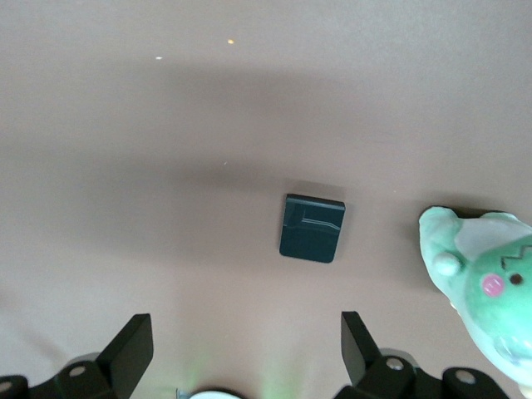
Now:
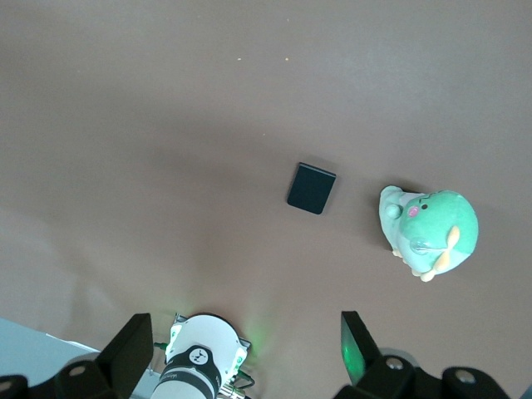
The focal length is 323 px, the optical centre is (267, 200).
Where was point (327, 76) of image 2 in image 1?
[301, 55]
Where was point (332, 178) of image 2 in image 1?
[340, 211]
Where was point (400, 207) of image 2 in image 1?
[460, 258]
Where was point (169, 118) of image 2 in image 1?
[89, 164]
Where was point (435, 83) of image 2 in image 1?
[493, 27]
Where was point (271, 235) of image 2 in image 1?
[269, 293]
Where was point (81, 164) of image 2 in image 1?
[6, 239]
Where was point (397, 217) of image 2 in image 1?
[457, 274]
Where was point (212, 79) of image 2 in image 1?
[129, 97]
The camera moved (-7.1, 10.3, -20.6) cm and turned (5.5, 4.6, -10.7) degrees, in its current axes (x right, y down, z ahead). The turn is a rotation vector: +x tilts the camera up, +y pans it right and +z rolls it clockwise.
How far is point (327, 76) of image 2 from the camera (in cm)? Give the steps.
Match in image 1: (301, 55)
Lens distortion: small
Corrected for the turn = (301, 55) rotated by (-5.5, -4.6, 10.7) degrees = (297, 98)
Parallax in x = 297 − 327 = -30 px
Pixels from centre = 297 − 267 = 30 px
Depth = (focal length × move right − pixels from centre × move ahead) ÷ parallax = (323 × (-7.1) − 30 × (-20.6)) ÷ (-30) = (-2293.3 − (-618)) ÷ (-30) = -1675.3 ÷ (-30) = 55.8 cm
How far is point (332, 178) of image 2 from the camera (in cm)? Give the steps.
Match in image 1: (340, 211)
Lens distortion: small
Corrected for the turn = (340, 211) rotated by (-5.5, -4.6, 10.7) degrees = (308, 253)
Parallax in y = 253 − 178 = 75 px
Pixels from centre = 253 − 200 = 53 px
Depth = (focal length × move down − pixels from centre × move ahead) ÷ parallax = (323 × 10.3 − 53 × (-20.6)) ÷ 75 = (3326.9 − (-1091.8)) ÷ 75 = 4418.7 ÷ 75 = 58.9 cm
